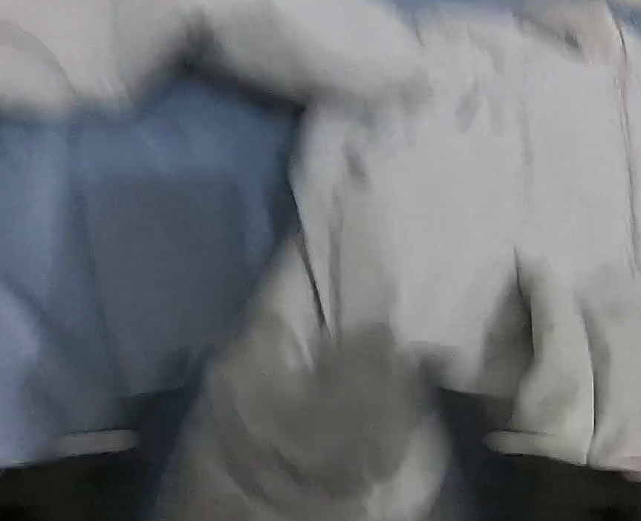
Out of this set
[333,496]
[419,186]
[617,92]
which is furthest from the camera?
[617,92]

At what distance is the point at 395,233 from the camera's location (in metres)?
0.238

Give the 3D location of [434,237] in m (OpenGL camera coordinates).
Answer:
(0.059, 0.012, -0.236)

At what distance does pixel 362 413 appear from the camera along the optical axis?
0.723 feet

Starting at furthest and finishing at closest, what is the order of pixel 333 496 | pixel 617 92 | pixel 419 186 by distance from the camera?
1. pixel 617 92
2. pixel 419 186
3. pixel 333 496

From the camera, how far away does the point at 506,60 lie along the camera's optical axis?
1.043 feet

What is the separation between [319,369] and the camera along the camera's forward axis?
0.756 feet

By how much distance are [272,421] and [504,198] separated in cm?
17.3

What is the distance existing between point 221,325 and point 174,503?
0.095 m

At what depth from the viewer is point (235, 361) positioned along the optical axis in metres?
0.225

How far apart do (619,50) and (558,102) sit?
165mm

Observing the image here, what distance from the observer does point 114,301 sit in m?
0.226

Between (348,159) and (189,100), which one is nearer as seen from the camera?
(348,159)

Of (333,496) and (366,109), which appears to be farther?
(366,109)

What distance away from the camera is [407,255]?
9.26 inches

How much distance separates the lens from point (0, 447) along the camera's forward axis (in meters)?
0.165

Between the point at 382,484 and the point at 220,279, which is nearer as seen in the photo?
the point at 382,484

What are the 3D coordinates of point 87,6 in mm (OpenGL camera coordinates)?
(-138, 150, -219)

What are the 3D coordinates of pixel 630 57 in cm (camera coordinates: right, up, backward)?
(31.2, 20.0, -35.4)

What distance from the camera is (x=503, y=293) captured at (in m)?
0.236

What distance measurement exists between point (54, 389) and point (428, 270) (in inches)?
7.75

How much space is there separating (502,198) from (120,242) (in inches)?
8.59

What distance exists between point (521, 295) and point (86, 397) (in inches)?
9.04
